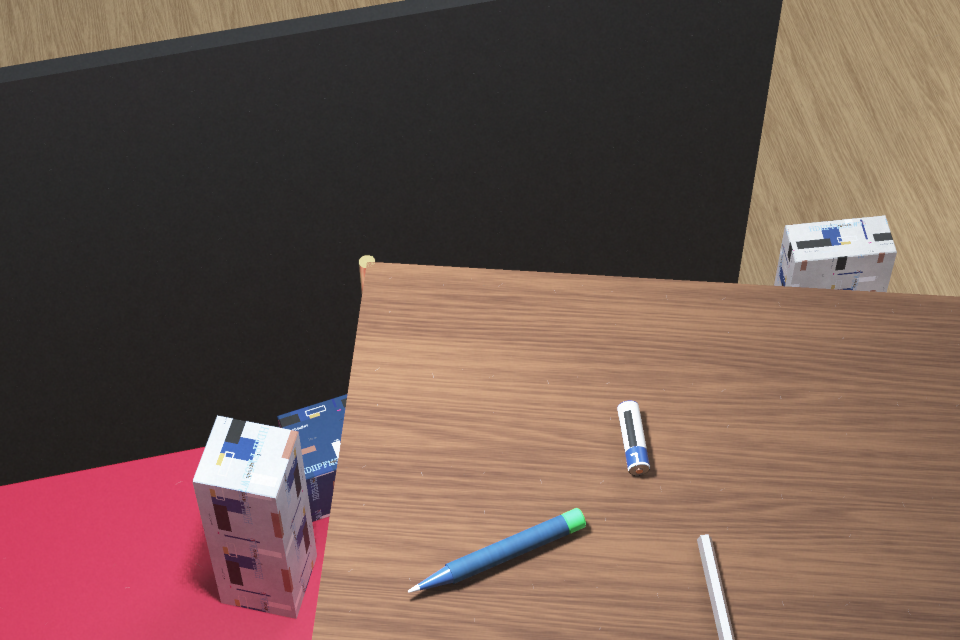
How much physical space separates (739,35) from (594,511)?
2.832ft

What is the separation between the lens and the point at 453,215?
212.5 centimetres

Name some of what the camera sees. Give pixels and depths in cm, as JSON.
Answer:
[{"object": "marker", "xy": [505, 550], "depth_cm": 123.3}]

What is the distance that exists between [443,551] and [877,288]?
59.9 centimetres

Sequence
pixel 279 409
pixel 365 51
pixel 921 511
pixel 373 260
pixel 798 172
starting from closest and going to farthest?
pixel 921 511 < pixel 373 260 < pixel 365 51 < pixel 279 409 < pixel 798 172

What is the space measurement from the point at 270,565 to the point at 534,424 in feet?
1.209

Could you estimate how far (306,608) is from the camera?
5.431 feet

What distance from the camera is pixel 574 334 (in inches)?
53.06

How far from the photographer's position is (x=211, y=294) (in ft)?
7.018

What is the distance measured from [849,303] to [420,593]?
1.211ft

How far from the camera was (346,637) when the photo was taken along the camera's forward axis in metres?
1.212

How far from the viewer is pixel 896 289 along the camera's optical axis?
2915mm

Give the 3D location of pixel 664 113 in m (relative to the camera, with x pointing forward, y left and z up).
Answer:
(2.069, -0.194, 0.217)

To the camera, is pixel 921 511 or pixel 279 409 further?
pixel 279 409

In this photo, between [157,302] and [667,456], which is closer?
[667,456]

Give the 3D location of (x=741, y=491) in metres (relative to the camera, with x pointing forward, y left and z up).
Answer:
(1.272, -0.169, -0.111)

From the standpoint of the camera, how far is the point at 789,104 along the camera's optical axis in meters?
3.136

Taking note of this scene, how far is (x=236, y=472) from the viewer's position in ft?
4.941
